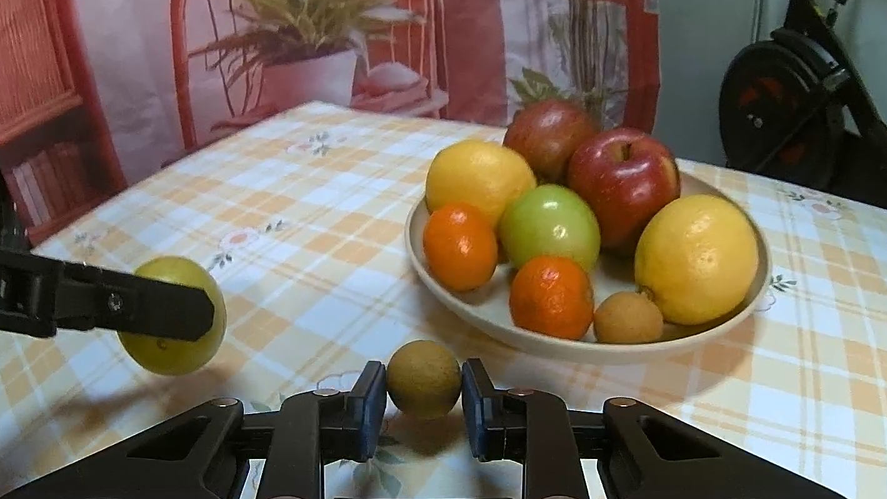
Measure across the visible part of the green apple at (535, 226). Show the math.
Actual span ≈ 4.7 cm
Endpoints: (499, 225), (599, 229)
Span in the image = sqrt((599 - 499)^2 + (229 - 225)^2) = 100 px
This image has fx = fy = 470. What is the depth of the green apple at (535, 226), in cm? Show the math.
Distance from the camera = focal length * actual span / span in the image = 470 * 4.7 / 100 = 22.1 cm
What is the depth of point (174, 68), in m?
0.549
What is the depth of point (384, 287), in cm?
24.4
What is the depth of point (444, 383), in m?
0.132
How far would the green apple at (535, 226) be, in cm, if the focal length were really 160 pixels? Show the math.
Distance from the camera = focal length * actual span / span in the image = 160 * 4.7 / 100 = 7.5 cm
